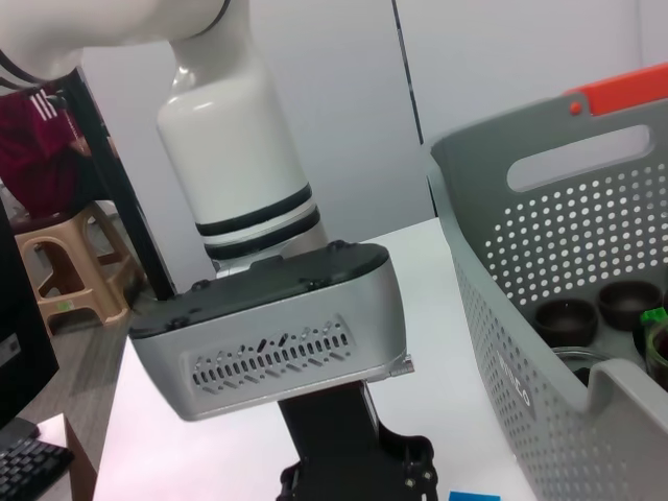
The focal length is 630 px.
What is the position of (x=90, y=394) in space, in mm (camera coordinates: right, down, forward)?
(-776, 433, 1981)

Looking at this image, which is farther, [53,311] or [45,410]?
[53,311]

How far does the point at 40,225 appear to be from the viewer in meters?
2.246

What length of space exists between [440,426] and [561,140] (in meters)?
0.231

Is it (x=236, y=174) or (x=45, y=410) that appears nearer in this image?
(x=236, y=174)

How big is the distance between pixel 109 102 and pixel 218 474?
0.475m

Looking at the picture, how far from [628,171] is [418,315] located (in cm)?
22.3

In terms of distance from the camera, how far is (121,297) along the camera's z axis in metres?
2.414

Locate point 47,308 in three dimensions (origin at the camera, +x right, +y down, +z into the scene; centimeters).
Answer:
(-108.5, 19.9, 236.6)

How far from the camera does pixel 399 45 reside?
808 mm

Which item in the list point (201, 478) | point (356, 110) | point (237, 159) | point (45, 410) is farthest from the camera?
point (45, 410)

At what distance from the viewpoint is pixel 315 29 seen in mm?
778

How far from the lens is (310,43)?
0.784m

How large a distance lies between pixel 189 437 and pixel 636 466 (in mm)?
394

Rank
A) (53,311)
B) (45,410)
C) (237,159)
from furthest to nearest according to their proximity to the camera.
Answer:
1. (53,311)
2. (45,410)
3. (237,159)

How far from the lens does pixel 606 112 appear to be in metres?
0.472

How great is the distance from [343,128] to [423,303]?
31.5 centimetres

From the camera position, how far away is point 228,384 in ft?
0.827

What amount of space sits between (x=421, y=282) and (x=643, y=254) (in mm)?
213

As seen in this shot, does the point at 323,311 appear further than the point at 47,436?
No

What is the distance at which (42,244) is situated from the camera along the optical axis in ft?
7.770

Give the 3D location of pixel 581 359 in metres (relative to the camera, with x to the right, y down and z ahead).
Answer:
(0.173, 0.075, 0.458)

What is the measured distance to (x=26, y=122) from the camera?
6.801 ft
